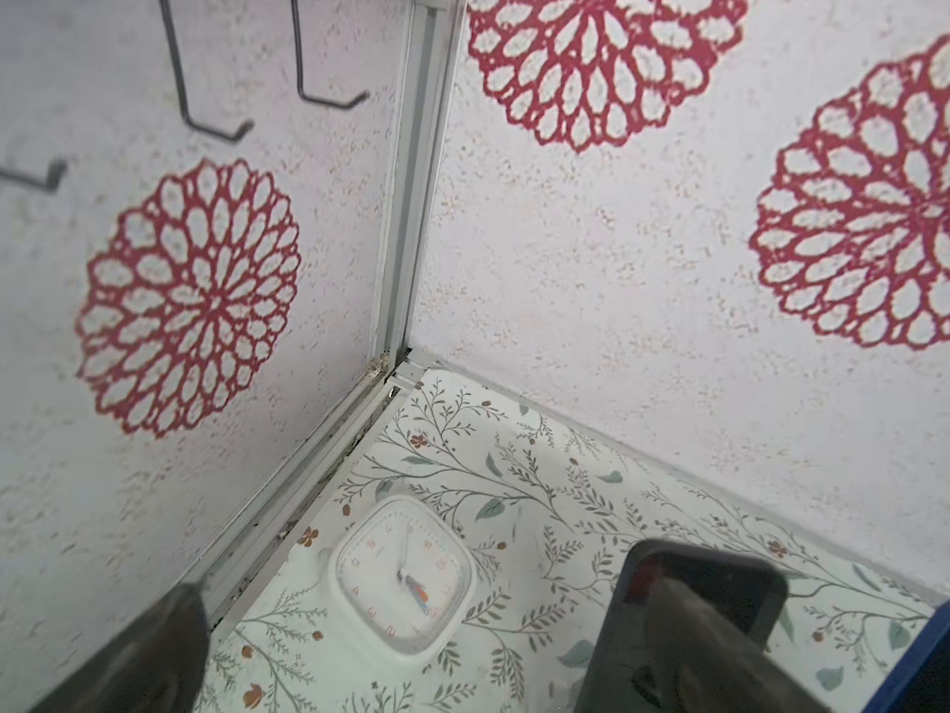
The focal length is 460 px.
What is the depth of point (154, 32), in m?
0.204
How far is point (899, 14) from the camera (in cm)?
27.6
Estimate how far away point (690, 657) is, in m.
0.080
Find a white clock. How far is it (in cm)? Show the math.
Position in the image: (400, 577)
Endpoints: (347, 535), (455, 628)
Size in pixels = √((455 − 347)² + (628 − 535)²) = 143 px
Actual size ≈ 8.9 cm
Depth = focal length × actual size / size in pixels = 460 × 8.9 / 143 = 28.6 cm
